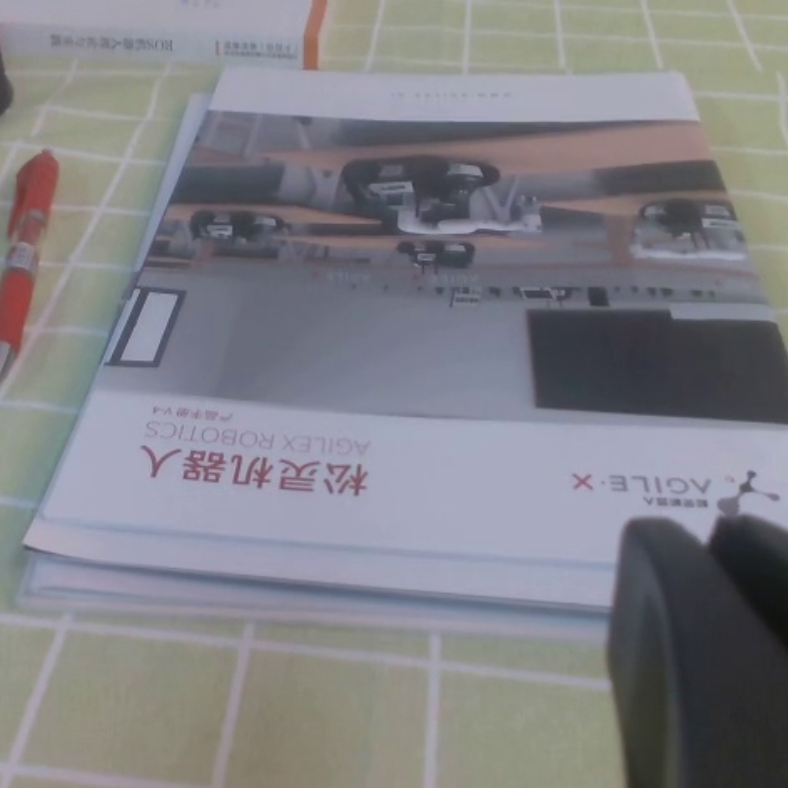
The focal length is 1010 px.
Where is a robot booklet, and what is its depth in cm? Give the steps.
Position in the image: (444, 329)
Edge pixels: (110, 335), (784, 344)
Apparent span = √((784 − 110)² + (344 − 335)²) = 674 px
True span ≈ 21.7 cm
Distance from the camera = focal length × true span ÷ apparent span = 1010 × 21.7 ÷ 674 = 32.5 cm
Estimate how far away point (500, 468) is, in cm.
28.7
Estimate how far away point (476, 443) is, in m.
0.29
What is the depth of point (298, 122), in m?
0.44
